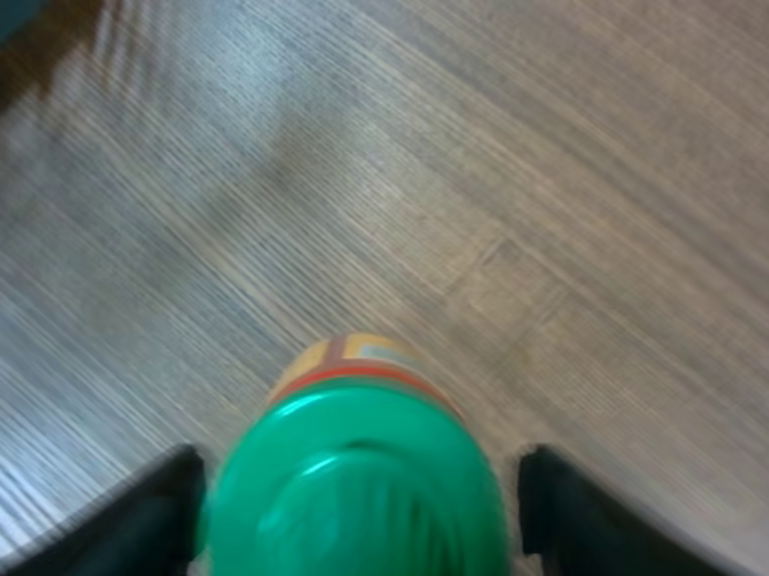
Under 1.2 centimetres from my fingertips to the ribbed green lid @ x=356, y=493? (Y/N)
N

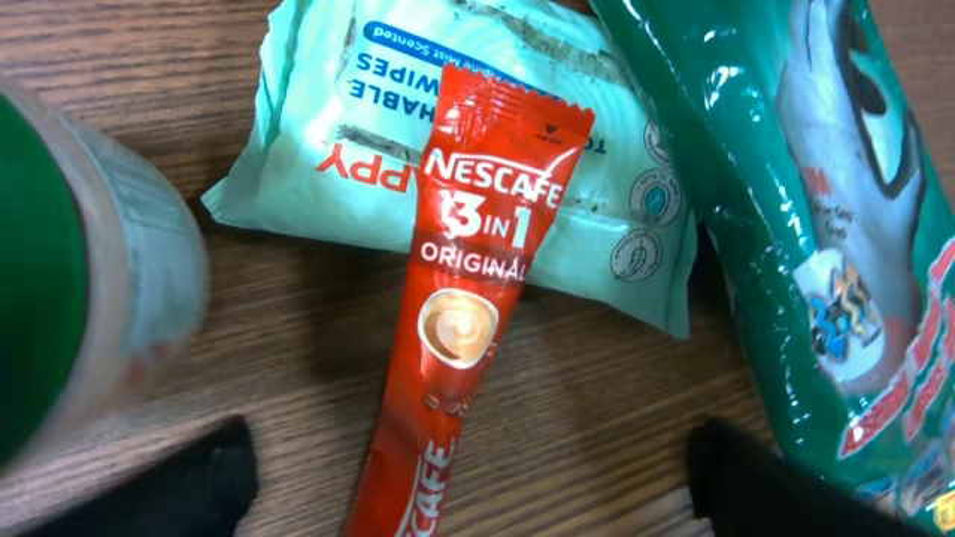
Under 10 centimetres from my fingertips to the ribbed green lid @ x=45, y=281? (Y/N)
Y

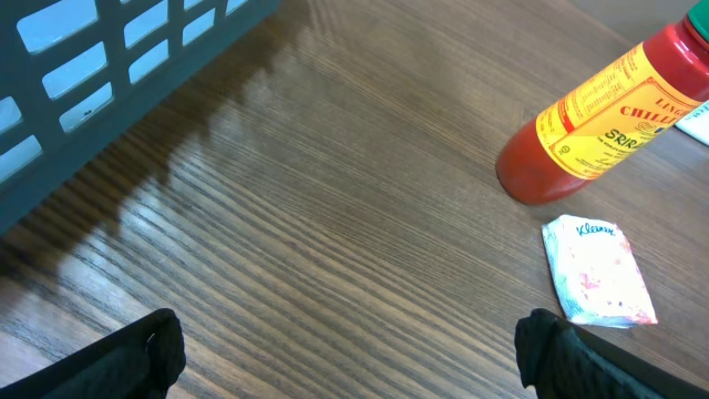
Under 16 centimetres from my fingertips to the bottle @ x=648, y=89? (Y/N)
N

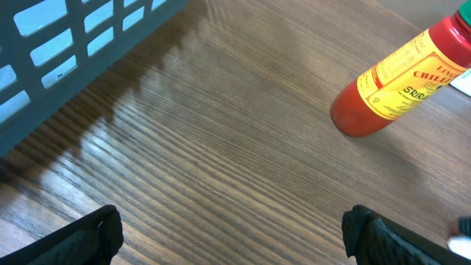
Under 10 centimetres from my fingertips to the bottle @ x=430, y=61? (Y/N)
N

